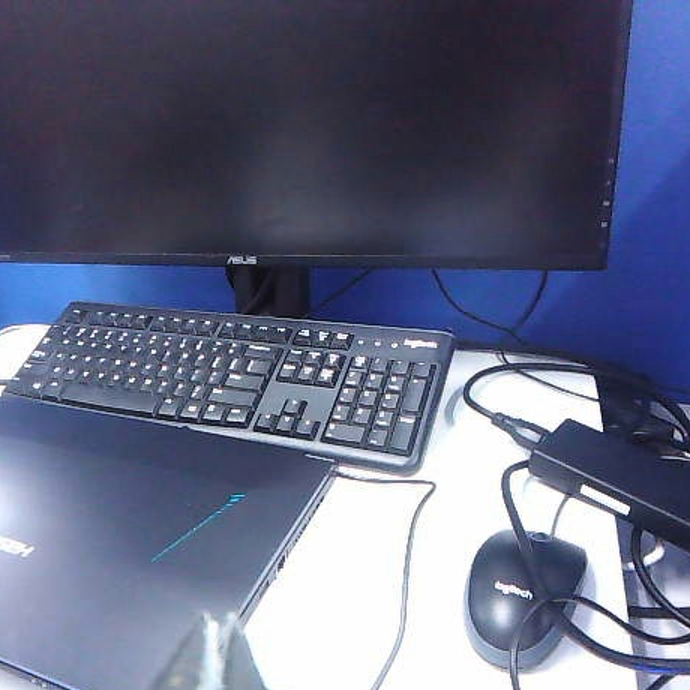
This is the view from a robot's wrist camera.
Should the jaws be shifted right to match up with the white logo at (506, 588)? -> yes
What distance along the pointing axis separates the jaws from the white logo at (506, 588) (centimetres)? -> about 19.9 cm
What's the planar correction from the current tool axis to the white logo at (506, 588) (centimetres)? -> 13.1 cm to the right, 22.8 cm down
